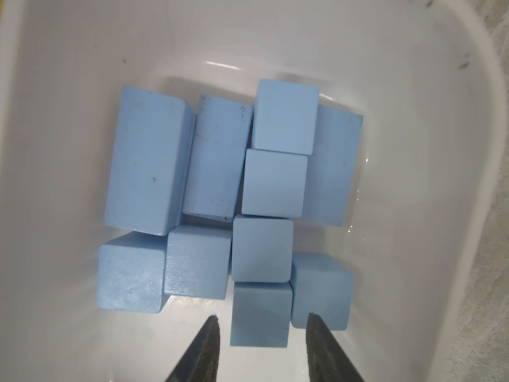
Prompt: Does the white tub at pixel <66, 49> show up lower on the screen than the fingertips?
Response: No.

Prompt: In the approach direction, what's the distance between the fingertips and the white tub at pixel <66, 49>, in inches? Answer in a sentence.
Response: Moving straight along its axis, the tool tip reaches the level of the white tub at pixel <66, 49> after 1.0 inches.

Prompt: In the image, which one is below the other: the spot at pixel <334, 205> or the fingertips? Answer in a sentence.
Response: In the image, the fingertips are below the spot at pixel <334, 205>.

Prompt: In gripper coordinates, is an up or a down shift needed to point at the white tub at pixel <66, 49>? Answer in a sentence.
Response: To aim directly at the white tub at pixel <66, 49>, the end effector must shift, in its own frame, up.

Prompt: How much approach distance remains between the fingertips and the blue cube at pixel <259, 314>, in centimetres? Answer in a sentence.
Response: Moving straight along its axis, the tool tip reaches the level of the blue cube at pixel <259, 314> after 1.1 centimetres.

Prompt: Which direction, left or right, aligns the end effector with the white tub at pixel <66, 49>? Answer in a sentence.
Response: From the hand's current position, the white tub at pixel <66, 49> is to the left.

